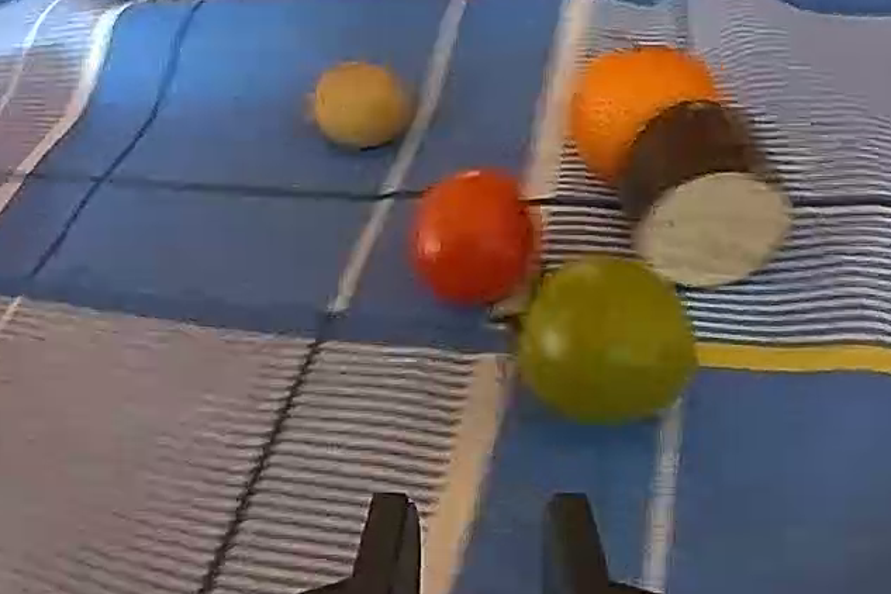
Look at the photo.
Operator: If this photo were rotated 90 degrees clockwise, would the red tomato seen at (476, 232) be below or above the green fruit seen at (610, 339)?
Robot: Above
Operator: If the arm drove the camera straight at either of the green fruit seen at (610, 339) or the small brown fruit seen at (358, 103) at the same speed, which would leave less time to stop before impact?
Robot: The green fruit
Operator: A mislabeled point sits on the small brown fruit seen at (358, 103) although it was supposed to mark the green fruit seen at (610, 339). Is the mistake an offset to the left or right?
Robot: Left
